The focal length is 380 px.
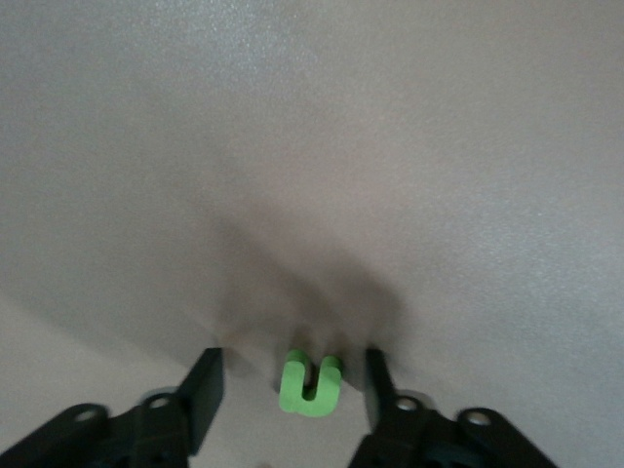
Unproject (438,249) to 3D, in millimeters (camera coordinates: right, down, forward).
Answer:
(45, 4, 138)

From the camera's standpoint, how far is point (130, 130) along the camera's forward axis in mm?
137

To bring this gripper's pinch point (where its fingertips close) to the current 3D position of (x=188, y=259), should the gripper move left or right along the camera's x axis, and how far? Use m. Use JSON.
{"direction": "left", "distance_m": 0.039}

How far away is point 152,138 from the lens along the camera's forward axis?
0.448 ft

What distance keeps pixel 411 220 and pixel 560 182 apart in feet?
0.170

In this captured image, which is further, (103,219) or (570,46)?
(103,219)

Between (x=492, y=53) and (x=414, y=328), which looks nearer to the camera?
(x=492, y=53)

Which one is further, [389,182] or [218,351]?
[218,351]

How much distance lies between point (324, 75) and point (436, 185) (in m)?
0.054

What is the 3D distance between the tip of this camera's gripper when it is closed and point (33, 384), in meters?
0.114

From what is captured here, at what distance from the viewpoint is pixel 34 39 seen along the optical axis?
13.2cm

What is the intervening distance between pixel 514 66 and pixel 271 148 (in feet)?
0.278

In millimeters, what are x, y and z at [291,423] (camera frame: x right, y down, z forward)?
(-10, 79, 160)

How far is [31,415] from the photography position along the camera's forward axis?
170 millimetres

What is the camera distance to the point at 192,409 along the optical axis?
0.122 meters

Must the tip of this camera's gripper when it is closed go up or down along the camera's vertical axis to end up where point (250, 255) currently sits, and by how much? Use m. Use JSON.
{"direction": "up", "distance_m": 0.055}

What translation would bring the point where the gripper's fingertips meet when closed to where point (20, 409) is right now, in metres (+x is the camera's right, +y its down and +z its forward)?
(-0.123, 0.015, 0.005)

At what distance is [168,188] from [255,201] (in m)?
0.033

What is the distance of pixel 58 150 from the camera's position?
0.140m

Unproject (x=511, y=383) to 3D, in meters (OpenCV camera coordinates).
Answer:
(0.077, 0.057, 0.148)

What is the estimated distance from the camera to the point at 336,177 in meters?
0.135

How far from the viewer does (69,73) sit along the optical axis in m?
0.134

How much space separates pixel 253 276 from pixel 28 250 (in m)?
0.092

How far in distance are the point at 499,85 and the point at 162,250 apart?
13.4 centimetres

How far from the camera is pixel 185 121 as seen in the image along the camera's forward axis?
134 mm
